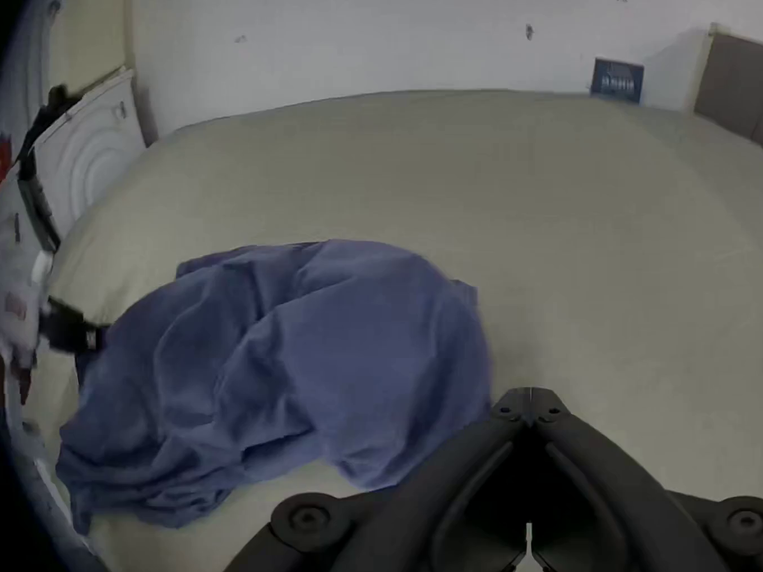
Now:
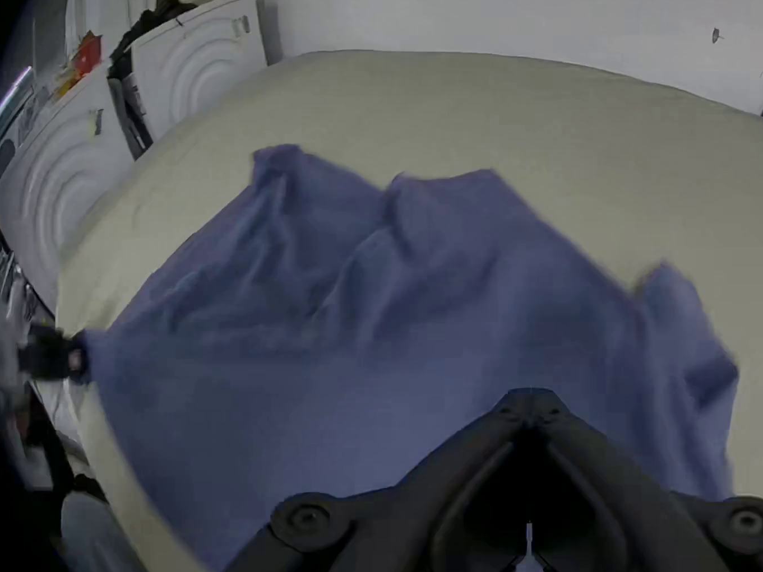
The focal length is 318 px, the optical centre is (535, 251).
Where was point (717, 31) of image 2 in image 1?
[530, 27]
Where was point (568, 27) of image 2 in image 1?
[392, 58]
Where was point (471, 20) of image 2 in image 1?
[310, 71]
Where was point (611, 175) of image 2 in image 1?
[392, 178]
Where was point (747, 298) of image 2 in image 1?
[500, 243]
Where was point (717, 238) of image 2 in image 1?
[480, 203]
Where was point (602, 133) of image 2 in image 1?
[398, 146]
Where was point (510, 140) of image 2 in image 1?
[317, 172]
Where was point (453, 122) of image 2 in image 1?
[279, 169]
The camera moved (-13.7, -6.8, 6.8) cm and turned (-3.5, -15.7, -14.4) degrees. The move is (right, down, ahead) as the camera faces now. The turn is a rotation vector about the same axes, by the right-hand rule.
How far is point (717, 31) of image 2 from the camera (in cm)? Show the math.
In image 1: (530, 27)
Lens distortion: too large to triangulate
Estimated depth ~ 63.9 cm
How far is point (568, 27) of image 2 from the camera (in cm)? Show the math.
In image 1: (392, 58)
Lens distortion: too large to triangulate
Estimated depth ~ 73.8 cm
